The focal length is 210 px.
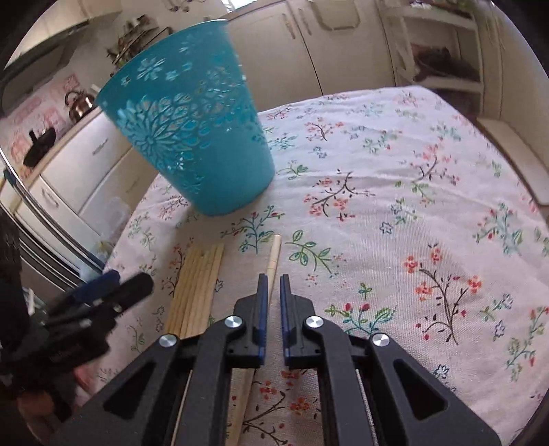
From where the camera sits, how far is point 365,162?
173 mm

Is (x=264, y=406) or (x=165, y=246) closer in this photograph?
(x=264, y=406)

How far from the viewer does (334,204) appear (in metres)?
0.157

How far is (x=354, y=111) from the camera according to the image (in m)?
0.236

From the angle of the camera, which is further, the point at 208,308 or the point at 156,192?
the point at 156,192

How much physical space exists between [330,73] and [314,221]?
957 mm

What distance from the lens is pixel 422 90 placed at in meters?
0.218

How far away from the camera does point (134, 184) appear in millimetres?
1081

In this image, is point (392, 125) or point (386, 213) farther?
point (392, 125)

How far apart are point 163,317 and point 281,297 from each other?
0.376ft

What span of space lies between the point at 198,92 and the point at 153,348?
14.4cm

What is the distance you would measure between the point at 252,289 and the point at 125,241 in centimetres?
23.0

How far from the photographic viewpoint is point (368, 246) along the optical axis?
0.414 ft

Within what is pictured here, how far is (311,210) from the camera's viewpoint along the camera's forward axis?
163 millimetres

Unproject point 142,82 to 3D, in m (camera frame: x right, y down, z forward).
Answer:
(-0.083, -0.092, 0.088)

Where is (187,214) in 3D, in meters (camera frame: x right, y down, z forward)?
(-0.099, -0.017, 0.225)

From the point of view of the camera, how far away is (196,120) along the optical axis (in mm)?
124

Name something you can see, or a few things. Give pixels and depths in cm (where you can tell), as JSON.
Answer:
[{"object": "low bench", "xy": [515, 154]}, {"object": "single chopstick", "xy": [274, 254], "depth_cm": 14.9}]
